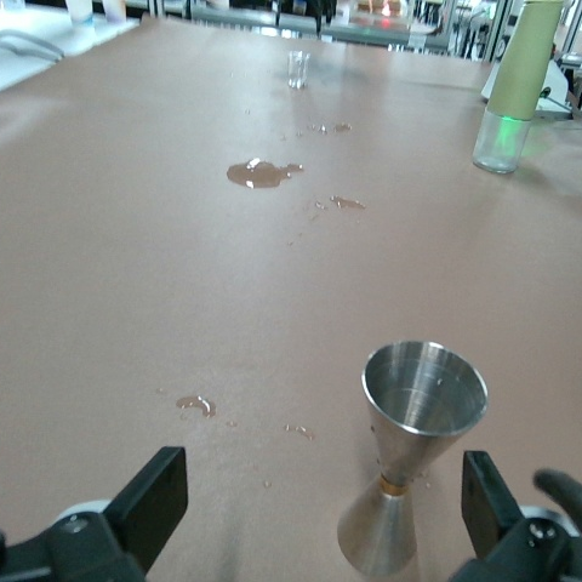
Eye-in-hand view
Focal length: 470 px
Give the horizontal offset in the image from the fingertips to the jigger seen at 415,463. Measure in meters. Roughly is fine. Just about 0.03 meters to the right.
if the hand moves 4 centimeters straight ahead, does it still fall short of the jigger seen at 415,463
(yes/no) No
